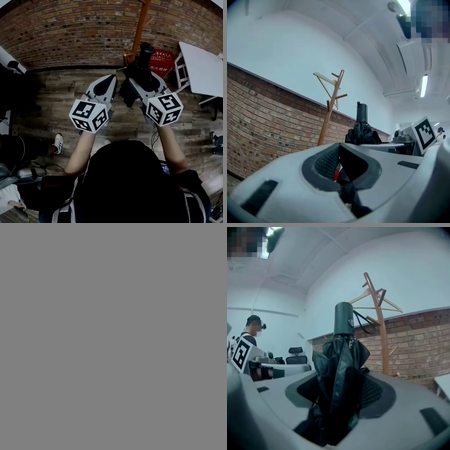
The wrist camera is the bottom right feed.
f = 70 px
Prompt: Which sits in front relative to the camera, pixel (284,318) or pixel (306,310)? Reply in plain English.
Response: Pixel (284,318), it seems.

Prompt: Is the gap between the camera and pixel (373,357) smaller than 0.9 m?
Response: yep

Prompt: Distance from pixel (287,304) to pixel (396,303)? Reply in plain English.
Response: About 2.34 m apart.

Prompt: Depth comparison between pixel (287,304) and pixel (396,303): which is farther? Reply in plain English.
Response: That would be pixel (287,304).

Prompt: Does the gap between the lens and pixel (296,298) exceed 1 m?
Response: yep

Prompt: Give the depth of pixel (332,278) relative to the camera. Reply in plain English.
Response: Somewhere near 1.07 m.

